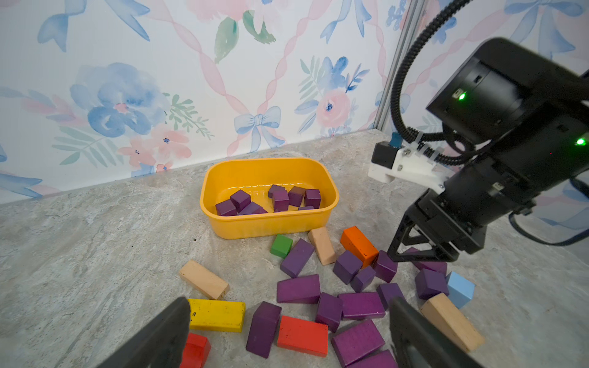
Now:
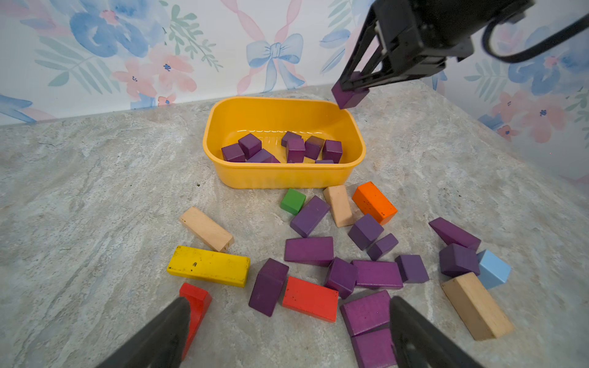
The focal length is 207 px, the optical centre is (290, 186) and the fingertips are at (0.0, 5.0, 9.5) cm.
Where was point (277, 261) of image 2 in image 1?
[270, 303]
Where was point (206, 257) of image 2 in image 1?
[204, 306]
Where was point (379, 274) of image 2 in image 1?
[363, 304]
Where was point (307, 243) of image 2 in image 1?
[297, 283]
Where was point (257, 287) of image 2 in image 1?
[253, 330]
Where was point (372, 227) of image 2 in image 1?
[352, 261]
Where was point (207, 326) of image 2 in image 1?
out of view
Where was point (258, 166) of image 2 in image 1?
[249, 217]
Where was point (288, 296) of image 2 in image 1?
[282, 335]
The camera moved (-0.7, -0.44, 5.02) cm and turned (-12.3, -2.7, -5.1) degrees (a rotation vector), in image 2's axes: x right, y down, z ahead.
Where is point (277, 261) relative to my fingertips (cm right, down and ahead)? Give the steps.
In image 1: (270, 303)
Lens distortion: small, but non-square pixels can throw off triangulation
Depth by eye ≈ 26.2 cm
Right of the camera ≈ -1.7 cm
Down from the camera ≈ 8.8 cm
From the fingertips = (right, down, depth) - fingertips = (-1.7, 8.8, 26.2) - (0.0, 5.0, 9.5) = (-1.7, 3.8, 16.7) cm
Between the fingers? no
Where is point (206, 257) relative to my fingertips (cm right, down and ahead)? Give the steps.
In image 1: (204, 306)
Lens distortion: small, but non-square pixels can throw off triangulation
Depth by eye ≈ 24.6 cm
Right of the camera ≈ -10.0 cm
Down from the camera ≈ 7.9 cm
From the fingertips = (right, down, depth) - fingertips = (-10.0, 7.9, 24.6) - (0.0, 5.0, 9.5) = (-10.0, 2.9, 15.1) cm
Between the fingers? no
